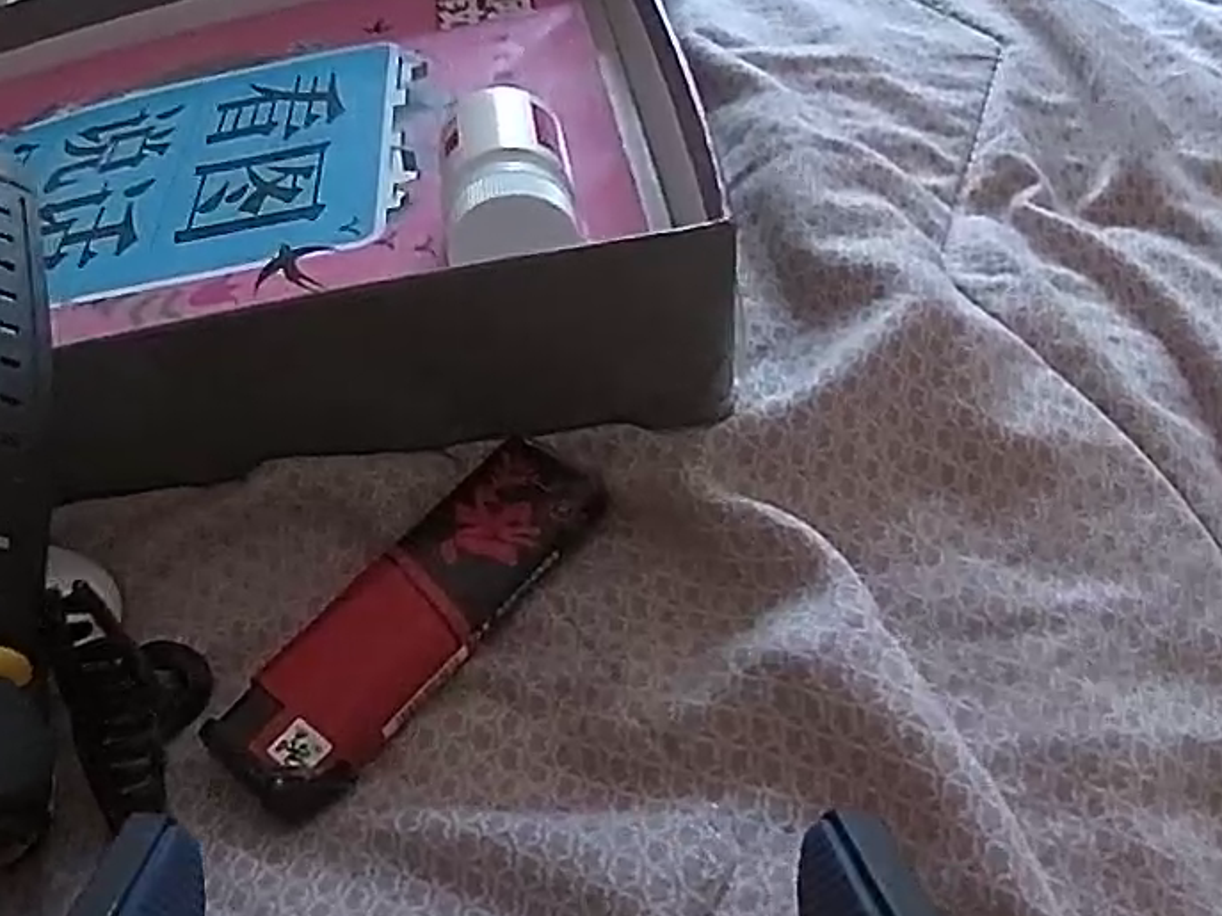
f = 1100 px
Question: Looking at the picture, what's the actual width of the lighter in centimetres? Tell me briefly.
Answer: My estimate is 2.4 centimetres.

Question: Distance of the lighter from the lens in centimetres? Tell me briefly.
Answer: 17.9 centimetres, roughly.

